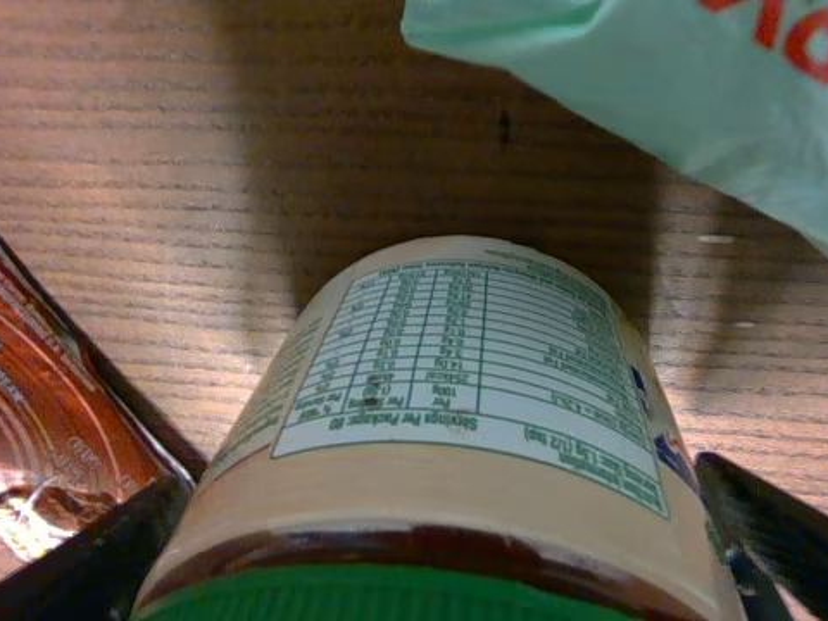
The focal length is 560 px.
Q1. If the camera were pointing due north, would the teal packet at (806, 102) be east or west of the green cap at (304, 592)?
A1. East.

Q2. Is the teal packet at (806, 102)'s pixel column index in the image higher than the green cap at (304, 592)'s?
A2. Yes.

